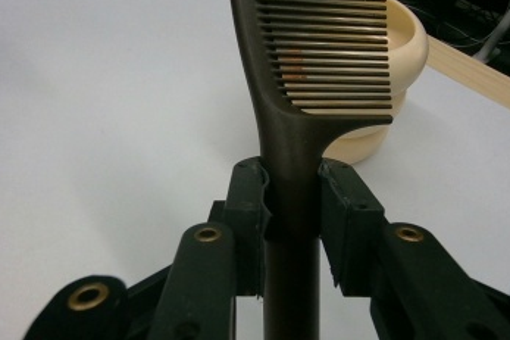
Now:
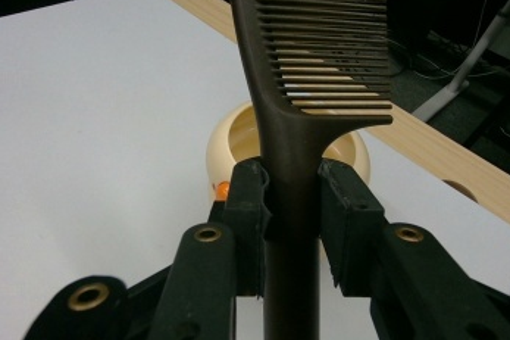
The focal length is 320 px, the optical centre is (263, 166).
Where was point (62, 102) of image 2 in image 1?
[111, 27]
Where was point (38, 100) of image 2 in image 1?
[89, 25]
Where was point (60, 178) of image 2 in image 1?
[117, 88]
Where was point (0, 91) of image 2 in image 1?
[54, 18]
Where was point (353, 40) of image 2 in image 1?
moved
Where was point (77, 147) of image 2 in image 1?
[129, 64]
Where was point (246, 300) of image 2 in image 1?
hidden
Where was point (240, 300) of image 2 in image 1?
hidden
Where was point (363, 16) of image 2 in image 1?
moved
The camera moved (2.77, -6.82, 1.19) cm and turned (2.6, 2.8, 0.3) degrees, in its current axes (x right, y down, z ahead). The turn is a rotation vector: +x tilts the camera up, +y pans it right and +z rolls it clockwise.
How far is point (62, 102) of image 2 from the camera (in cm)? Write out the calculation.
Same point in image 1: (111, 27)
Lens distortion: small
Without the rotation = (111, 27) rotated by (-2.6, -2.8, -0.3) degrees = (94, 42)
Shift in y = 42 - 102 = -60 px
Pixels from centre = 42 - 166 = -124 px
Depth = (focal length · move down - pixels from centre · move ahead) / shift = (320 · (-6.82) - (-124) · 1.19) / (-60) = (-2182.4 - (-147.56)) / (-60) = -2034.84 / (-60) = 33.9 cm
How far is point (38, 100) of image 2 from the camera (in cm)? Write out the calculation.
Same point in image 1: (89, 25)
Lens distortion: small
Without the rotation = (89, 25) rotated by (-2.6, -2.8, -0.3) degrees = (71, 39)
Shift in y = 39 - 100 = -61 px
Pixels from centre = 39 - 166 = -127 px
Depth = (focal length · move down - pixels from centre · move ahead) / shift = (320 · (-6.82) - (-127) · 1.19) / (-61) = (-2182.4 - (-151.13)) / (-61) = -2031.27 / (-61) = 33.3 cm
